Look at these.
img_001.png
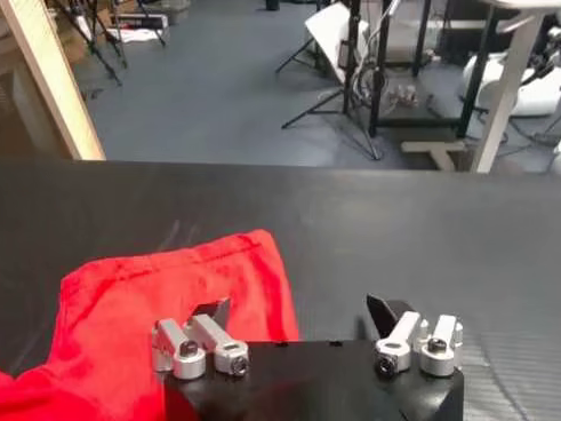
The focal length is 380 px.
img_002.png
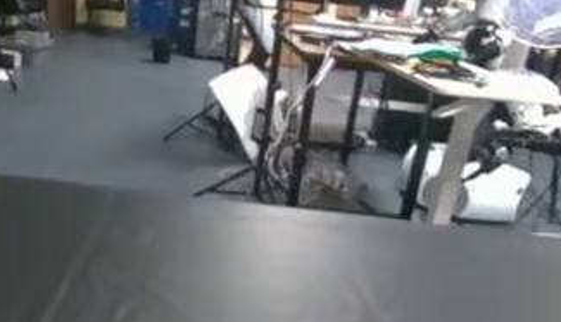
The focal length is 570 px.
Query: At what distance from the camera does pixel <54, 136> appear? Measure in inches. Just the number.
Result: 126.3
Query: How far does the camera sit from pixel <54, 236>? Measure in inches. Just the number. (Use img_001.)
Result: 11.6
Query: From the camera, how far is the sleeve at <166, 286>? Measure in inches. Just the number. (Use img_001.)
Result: 9.9
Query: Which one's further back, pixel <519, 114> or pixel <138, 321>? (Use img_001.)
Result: pixel <519, 114>
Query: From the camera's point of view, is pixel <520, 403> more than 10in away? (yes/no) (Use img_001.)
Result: no
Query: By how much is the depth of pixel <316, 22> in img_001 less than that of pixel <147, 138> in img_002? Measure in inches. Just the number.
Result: 27.7
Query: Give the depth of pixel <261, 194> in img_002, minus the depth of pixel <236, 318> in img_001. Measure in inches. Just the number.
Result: 90.3
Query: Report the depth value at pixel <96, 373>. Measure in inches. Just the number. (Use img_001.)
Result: 7.6
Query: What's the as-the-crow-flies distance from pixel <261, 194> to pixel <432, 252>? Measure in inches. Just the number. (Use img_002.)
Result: 77.9
